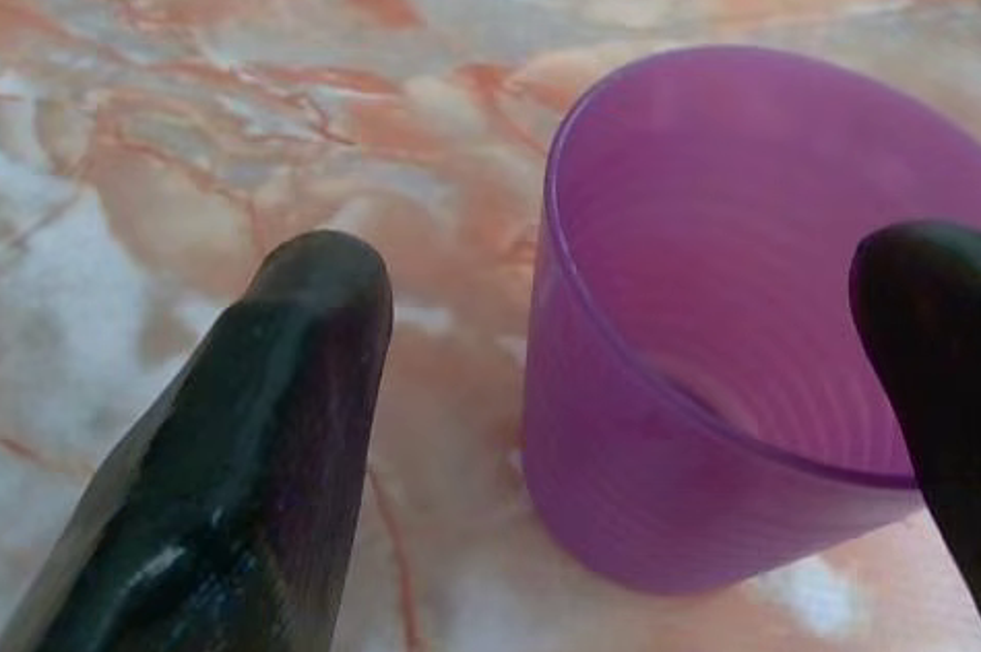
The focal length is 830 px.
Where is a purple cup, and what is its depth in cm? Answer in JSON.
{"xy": [715, 440], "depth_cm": 9.4}
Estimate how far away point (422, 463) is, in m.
0.167
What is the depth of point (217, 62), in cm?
23.7
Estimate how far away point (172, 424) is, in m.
0.063
